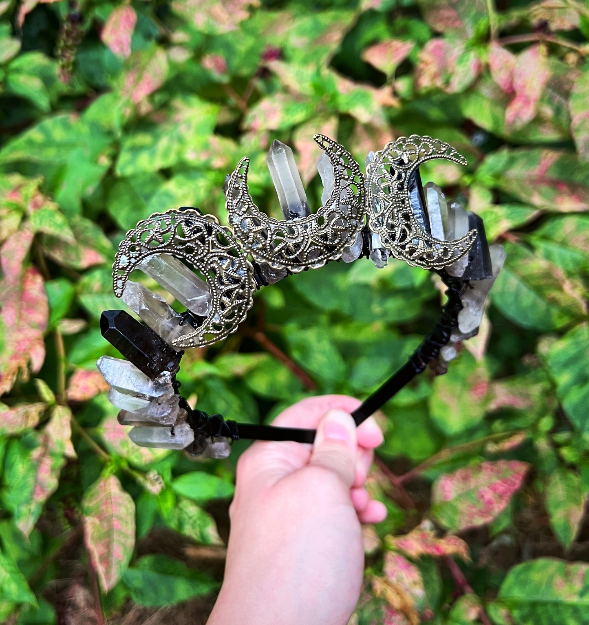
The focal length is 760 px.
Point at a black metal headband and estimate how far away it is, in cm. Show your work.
Location: (276, 260)
Edge pixels: (98, 363), (457, 203)
Span in the image = √((457 - 98)² + (363 - 203)²) = 393 px
Actual span ≈ 19.4 cm
Distance = focal length × actual span / span in the image = 760 × 19.4 / 393 = 37.5 cm
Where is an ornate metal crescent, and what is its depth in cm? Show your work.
Location: (202, 257)
Edge pixels: (140, 221), (246, 312)
Span in the image = √((246 - 140)² + (312 - 221)²) = 140 px
Actual span ≈ 6.6 cm
Distance = focal length × actual span / span in the image = 760 × 6.6 / 140 = 35.8 cm
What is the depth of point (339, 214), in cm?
36.7
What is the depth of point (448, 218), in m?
0.41
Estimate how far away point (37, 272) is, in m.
0.50
